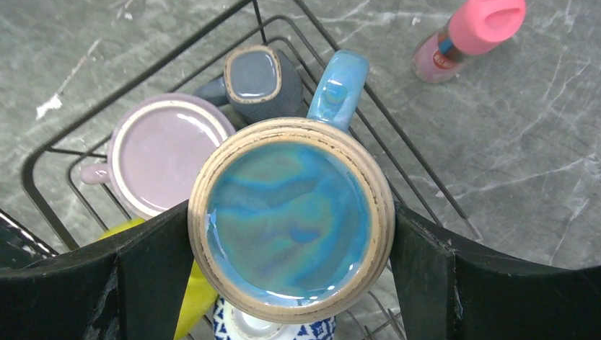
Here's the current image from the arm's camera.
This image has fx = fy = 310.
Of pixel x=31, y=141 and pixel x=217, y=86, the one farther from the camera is pixel x=31, y=141.
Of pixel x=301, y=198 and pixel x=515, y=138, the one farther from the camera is pixel x=515, y=138.
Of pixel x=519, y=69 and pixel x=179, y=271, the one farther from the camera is pixel x=519, y=69.
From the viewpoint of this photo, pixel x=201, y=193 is 121 millimetres away.
